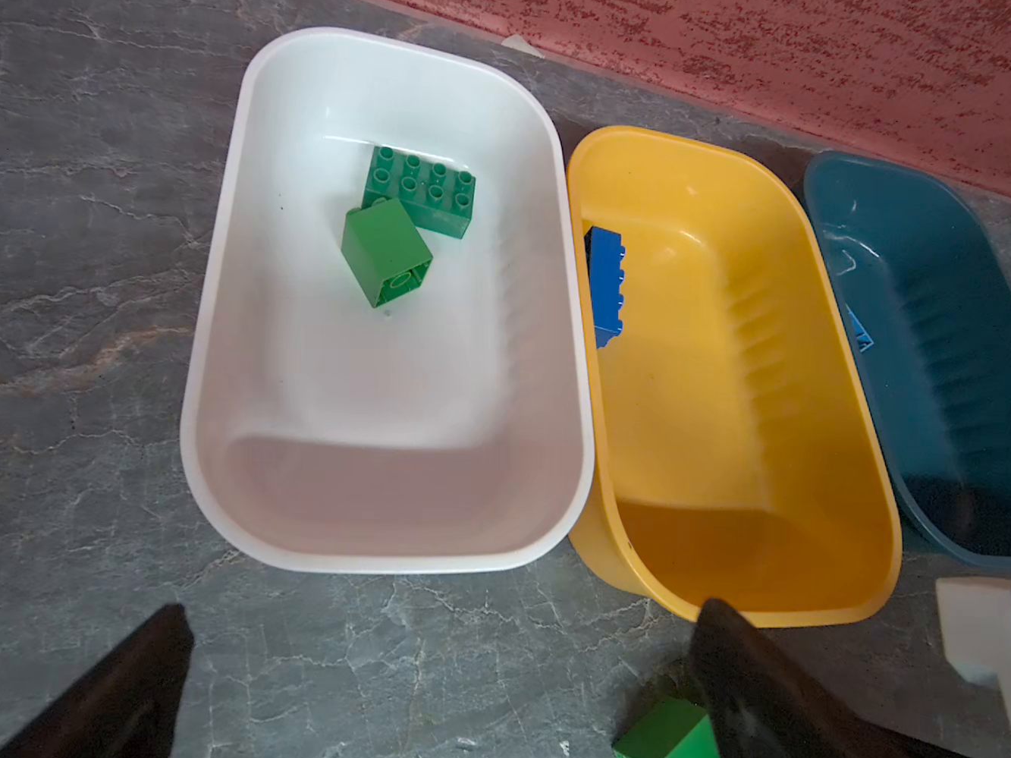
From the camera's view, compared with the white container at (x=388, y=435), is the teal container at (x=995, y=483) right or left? right
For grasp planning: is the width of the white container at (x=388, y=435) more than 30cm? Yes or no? No.
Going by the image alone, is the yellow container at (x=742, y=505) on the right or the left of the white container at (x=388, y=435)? right
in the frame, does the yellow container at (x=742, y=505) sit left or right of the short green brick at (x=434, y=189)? right
